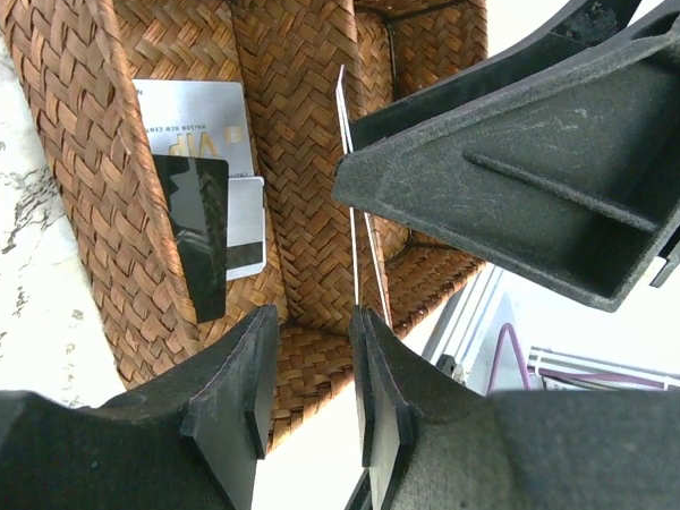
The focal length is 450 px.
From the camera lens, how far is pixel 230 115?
0.761ft

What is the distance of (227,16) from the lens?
229 millimetres

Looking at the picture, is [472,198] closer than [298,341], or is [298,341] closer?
[472,198]

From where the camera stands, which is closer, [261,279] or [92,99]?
[92,99]

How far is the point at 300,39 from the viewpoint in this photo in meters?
0.208

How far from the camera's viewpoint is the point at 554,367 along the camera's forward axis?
2.290 ft

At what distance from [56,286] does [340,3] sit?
168 mm

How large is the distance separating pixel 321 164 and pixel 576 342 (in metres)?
0.613

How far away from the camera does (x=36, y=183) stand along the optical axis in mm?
172

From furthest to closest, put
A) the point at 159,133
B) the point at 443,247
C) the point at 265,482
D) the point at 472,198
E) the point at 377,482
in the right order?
the point at 443,247 → the point at 265,482 → the point at 159,133 → the point at 472,198 → the point at 377,482

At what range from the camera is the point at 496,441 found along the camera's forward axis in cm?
3.2

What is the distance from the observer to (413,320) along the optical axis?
26.1 centimetres

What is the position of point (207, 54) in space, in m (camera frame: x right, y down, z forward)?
(-0.067, -0.101, 0.223)

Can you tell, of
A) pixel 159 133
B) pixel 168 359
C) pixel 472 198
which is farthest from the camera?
pixel 159 133

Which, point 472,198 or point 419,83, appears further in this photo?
point 419,83

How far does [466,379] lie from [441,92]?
0.434 metres

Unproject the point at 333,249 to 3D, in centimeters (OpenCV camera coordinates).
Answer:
(-0.3, -0.3, 24.0)

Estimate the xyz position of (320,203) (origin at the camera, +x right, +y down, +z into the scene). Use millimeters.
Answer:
(-10, -27, 233)

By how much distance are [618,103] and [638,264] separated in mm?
39

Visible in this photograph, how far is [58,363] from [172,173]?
3.76 inches

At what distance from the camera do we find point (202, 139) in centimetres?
22.0

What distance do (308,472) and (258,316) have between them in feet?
0.782

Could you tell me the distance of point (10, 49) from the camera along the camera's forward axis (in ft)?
0.512
